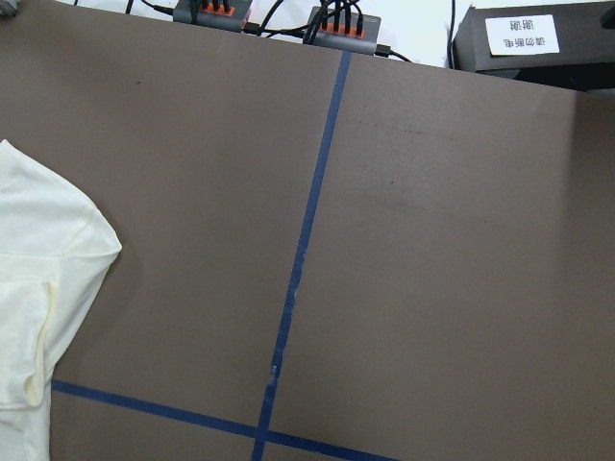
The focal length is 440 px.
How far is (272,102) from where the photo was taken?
1.561 feet

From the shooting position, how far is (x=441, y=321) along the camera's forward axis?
1.409 ft

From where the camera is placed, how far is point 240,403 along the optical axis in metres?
0.420

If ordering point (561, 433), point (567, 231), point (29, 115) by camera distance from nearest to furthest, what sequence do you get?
point (561, 433)
point (567, 231)
point (29, 115)

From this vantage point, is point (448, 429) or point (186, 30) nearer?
point (448, 429)

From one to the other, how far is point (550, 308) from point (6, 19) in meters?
0.664

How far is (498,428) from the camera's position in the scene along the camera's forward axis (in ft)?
1.344

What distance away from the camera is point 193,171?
465 mm

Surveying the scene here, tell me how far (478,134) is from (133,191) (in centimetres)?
36.4

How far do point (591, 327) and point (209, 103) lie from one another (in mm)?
446

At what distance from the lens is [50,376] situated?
0.424m

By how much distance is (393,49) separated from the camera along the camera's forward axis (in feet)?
1.950

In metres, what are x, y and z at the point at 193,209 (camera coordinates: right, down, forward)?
(-0.118, -0.020, 0.457)

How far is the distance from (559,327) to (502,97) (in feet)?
0.788

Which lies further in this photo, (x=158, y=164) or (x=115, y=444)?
(x=158, y=164)

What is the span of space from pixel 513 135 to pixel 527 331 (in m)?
0.199

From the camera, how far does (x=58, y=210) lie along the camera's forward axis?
45.8 centimetres

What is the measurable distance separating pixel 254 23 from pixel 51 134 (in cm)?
28.7

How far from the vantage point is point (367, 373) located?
0.422 m

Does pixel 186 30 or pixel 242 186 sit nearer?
pixel 242 186

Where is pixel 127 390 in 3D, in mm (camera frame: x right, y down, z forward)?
(-174, 155, 426)

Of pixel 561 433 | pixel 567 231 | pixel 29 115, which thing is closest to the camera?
pixel 561 433

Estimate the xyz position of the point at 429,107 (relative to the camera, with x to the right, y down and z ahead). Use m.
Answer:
(0.127, -0.129, 0.470)
